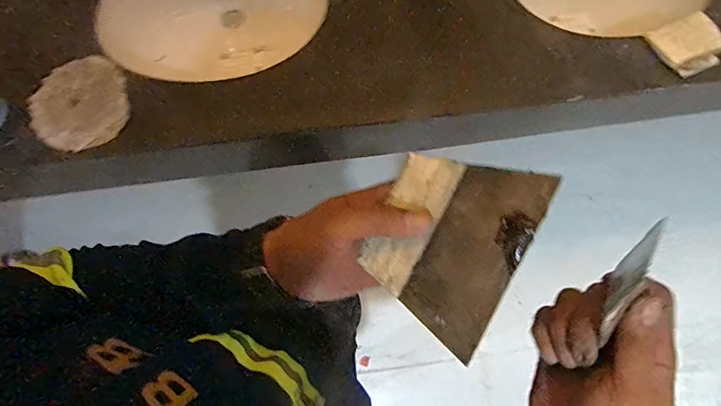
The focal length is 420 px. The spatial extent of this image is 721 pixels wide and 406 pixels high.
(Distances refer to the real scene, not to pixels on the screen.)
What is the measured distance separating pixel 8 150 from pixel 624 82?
115.6 centimetres

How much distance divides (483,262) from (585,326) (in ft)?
0.269

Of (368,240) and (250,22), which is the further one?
(250,22)

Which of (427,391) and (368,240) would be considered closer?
(368,240)

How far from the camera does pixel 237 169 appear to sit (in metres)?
0.958

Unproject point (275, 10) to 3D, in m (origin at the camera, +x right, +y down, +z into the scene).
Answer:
(-0.208, -0.470, 1.033)

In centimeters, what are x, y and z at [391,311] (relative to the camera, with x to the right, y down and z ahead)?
(10.6, 37.4, 145.9)

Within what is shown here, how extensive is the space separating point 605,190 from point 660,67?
1.061 metres

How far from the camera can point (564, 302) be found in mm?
289

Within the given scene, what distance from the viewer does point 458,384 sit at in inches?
53.90

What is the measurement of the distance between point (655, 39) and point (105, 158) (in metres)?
1.053

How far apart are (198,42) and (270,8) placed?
0.626 ft

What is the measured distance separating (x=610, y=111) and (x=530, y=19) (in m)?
0.269

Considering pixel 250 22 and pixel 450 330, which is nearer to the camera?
pixel 450 330

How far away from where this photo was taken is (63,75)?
76.5cm

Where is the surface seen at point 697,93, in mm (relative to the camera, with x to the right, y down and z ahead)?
(662, -214, 831)

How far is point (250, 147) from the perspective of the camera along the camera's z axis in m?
0.927

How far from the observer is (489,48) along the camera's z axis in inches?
35.84

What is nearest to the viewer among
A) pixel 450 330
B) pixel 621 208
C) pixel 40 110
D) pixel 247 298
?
pixel 450 330

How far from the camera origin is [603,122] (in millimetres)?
959

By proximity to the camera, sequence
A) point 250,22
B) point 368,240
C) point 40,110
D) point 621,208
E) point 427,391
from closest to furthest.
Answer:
point 368,240
point 40,110
point 250,22
point 427,391
point 621,208

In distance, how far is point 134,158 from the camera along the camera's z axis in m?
0.814

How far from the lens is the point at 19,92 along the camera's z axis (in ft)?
2.477
